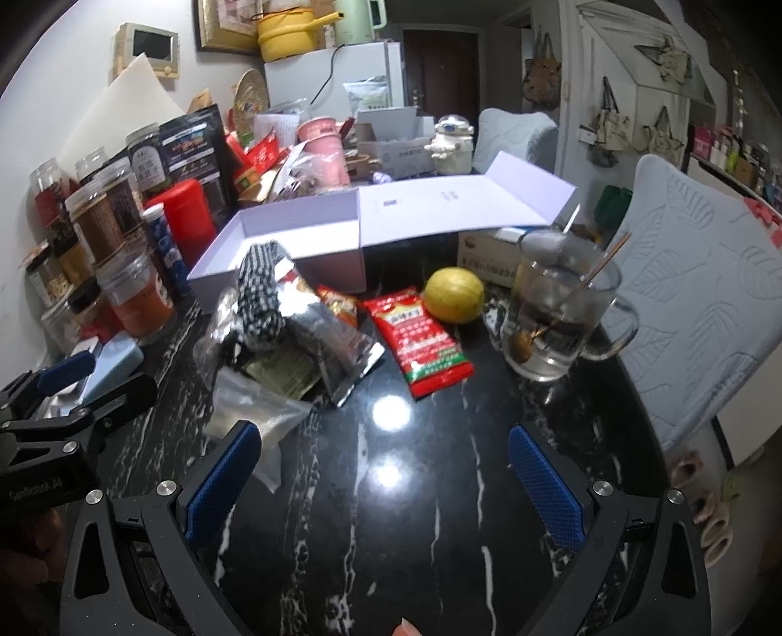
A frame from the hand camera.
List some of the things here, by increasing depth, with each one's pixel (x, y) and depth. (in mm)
glass mug: [545, 292]; 183 mm
black white checkered cloth: [260, 317]; 198 mm
clear plastic bag: [236, 397]; 212 mm
metal spoon: [522, 343]; 228 mm
red snack packet: [429, 360]; 259 mm
yellow lemon: [452, 295]; 267 mm
spice jar: [136, 292]; 271 mm
red snack packet: [345, 306]; 284 mm
white open cardboard box: [325, 235]; 465 mm
clear plastic bag: [373, 93]; 623 mm

